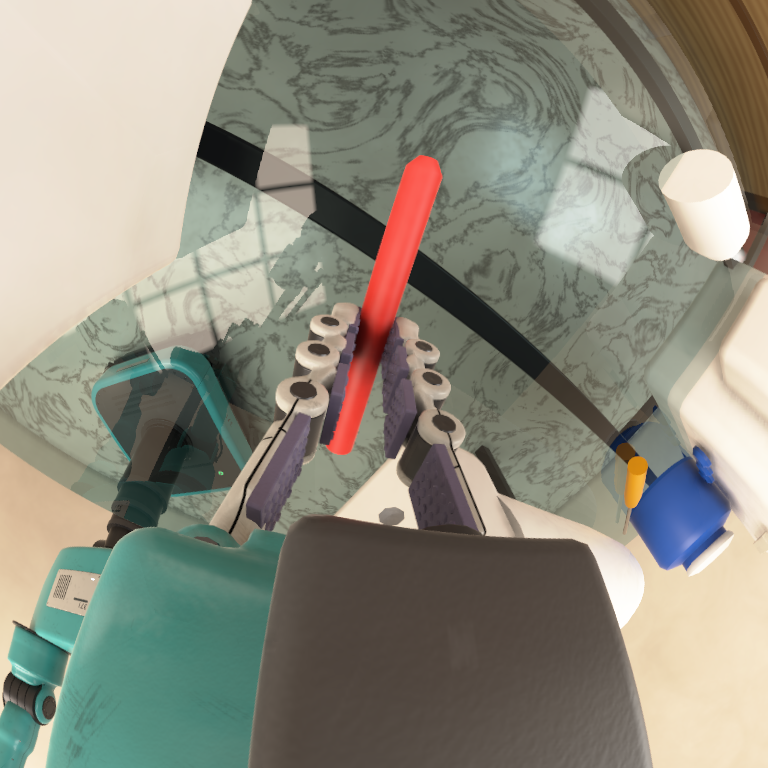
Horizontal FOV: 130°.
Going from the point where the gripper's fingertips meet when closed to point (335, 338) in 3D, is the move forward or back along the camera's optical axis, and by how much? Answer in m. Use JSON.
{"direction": "back", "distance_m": 0.024}

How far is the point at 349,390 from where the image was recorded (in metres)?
0.17

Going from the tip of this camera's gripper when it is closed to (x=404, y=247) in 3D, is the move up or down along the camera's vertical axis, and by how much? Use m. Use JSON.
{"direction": "up", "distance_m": 0.041}

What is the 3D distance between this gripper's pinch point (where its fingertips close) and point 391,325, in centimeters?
1.5

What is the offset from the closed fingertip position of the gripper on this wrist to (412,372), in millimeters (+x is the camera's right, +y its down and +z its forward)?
(16, 11, -25)

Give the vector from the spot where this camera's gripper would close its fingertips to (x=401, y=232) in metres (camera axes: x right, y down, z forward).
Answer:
(0.013, -0.046, -0.021)

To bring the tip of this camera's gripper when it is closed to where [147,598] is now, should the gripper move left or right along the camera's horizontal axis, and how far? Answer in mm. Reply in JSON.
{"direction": "left", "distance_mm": 22}

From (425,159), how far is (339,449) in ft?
0.49

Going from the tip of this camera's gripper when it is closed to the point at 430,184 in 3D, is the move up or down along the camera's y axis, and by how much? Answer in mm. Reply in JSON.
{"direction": "up", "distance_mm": 64}

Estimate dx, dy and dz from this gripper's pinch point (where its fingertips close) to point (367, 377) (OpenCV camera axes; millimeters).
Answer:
(-2, 12, 14)

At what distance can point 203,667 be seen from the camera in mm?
24

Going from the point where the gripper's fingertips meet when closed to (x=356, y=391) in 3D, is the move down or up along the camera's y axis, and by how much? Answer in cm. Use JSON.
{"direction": "down", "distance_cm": 1.9}

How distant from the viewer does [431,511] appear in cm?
8.6

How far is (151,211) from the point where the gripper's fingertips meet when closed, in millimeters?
178

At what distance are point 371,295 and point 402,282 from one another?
0.048ft

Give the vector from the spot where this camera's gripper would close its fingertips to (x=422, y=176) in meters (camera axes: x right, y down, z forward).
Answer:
(0.021, -0.067, -0.033)

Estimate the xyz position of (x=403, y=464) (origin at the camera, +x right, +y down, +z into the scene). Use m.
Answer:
(0.006, 0.025, 0.105)

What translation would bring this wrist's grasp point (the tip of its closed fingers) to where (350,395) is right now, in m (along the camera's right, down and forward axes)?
(-0.011, 0.021, 0.018)

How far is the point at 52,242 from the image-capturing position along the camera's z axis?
0.08 metres
